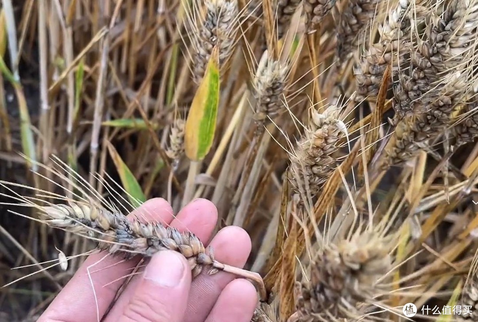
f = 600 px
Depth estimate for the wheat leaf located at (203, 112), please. About 0.318 m
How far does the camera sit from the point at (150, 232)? About 0.276 m
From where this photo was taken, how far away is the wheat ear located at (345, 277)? About 0.224 m
